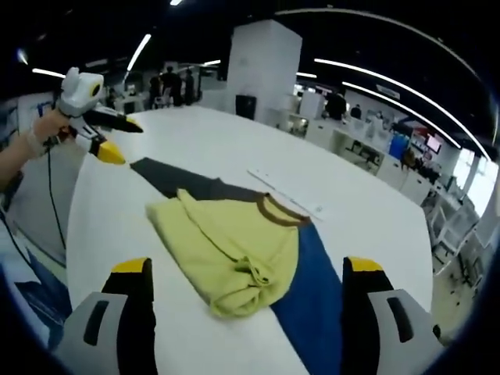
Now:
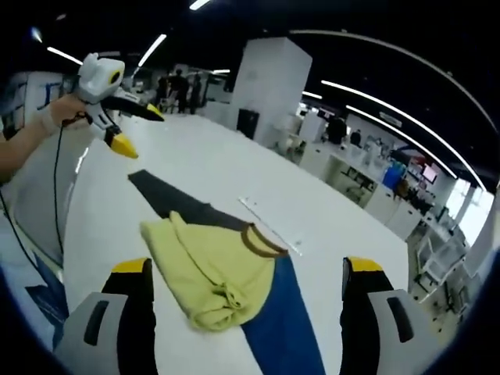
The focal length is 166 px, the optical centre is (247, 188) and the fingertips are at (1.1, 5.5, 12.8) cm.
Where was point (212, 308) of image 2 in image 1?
[235, 288]
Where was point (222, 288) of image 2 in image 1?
[245, 263]
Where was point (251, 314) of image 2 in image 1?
[281, 292]
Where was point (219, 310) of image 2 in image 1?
[243, 290]
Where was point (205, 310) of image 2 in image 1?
[227, 292]
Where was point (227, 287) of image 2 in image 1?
[250, 262]
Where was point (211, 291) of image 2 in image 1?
[232, 269]
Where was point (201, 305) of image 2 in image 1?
[223, 287]
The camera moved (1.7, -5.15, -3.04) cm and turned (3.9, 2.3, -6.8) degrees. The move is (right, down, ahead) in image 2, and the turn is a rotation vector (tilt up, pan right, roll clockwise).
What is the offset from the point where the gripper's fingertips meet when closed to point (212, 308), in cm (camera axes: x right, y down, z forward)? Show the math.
Same point in image 1: (235, 288)
Lens distortion: too large to triangulate
Estimated depth ≈ 22.0 cm
Right of the camera ≈ -5.9 cm
Down from the camera ≈ 20.1 cm
Offset = (right, down, depth) - fingertips = (-5.9, 20.1, 22.0) - (1.1, 5.5, 12.8) = (-7.0, 14.6, 9.2) cm
Would the fingertips close on that exact spot? no
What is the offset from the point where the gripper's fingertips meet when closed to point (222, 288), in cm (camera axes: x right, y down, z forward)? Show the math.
Same point in image 1: (245, 263)
Lens distortion: too large to triangulate
Estimated depth ≈ 25.3 cm
Right of the camera ≈ -4.4 cm
Down from the camera ≈ 17.8 cm
Offset = (right, down, depth) - fingertips = (-4.4, 17.8, 25.3) - (1.1, 5.5, 12.8) = (-5.5, 12.3, 12.5) cm
Would the fingertips close on that exact spot? no
